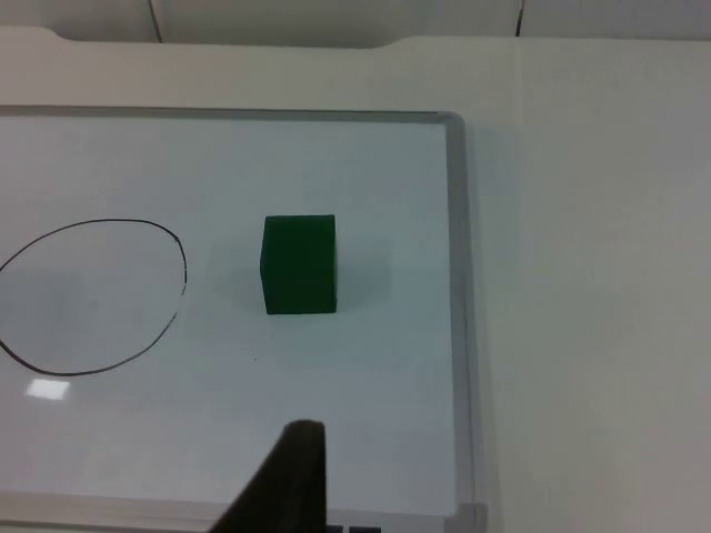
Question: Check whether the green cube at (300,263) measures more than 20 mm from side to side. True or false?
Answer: true

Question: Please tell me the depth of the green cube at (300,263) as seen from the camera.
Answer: around 434 mm

